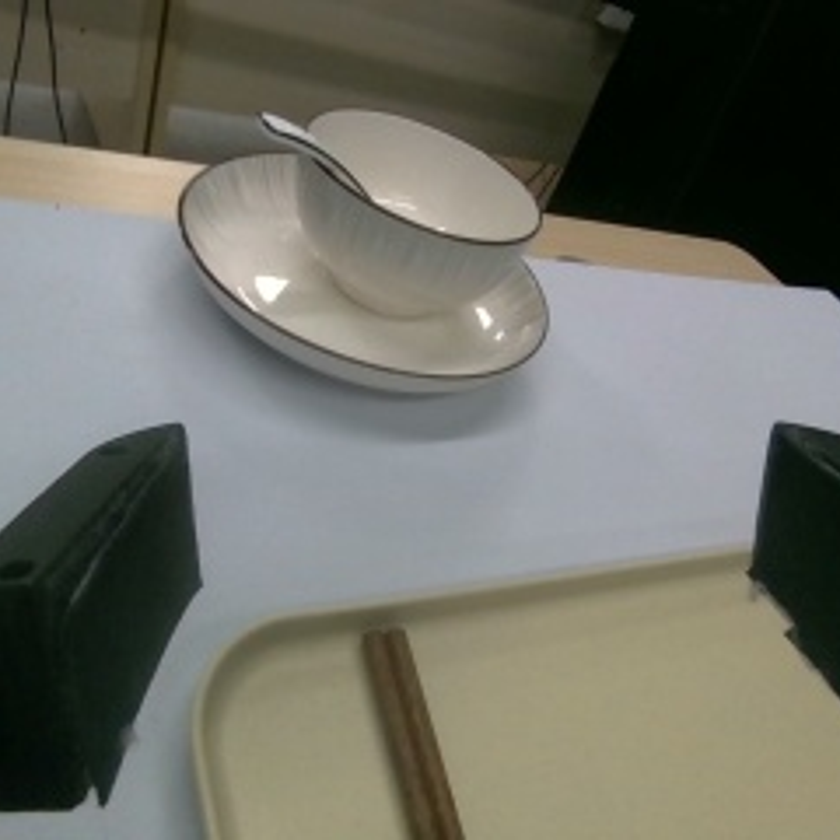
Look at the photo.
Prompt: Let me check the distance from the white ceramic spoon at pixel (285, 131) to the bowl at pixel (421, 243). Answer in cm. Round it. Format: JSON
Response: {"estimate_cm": 7}

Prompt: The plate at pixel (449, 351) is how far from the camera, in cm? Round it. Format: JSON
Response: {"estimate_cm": 36}

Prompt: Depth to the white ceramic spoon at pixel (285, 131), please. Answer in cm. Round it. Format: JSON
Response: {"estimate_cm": 29}

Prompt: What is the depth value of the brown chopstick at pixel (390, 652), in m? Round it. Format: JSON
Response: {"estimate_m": 0.23}

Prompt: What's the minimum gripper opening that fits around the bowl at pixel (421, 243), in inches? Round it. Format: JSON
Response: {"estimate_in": 4}

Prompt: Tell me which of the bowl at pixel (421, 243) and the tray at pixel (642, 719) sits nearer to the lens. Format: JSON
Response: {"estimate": "tray"}

